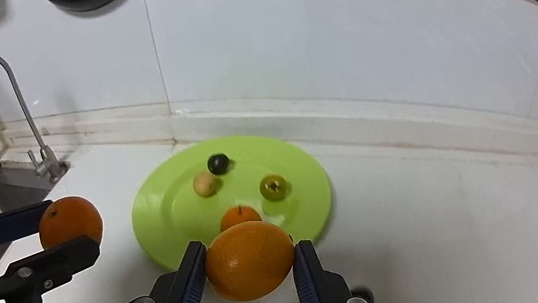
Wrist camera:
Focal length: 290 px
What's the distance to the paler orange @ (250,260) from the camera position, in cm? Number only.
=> 10.5
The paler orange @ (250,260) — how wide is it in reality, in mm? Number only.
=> 36
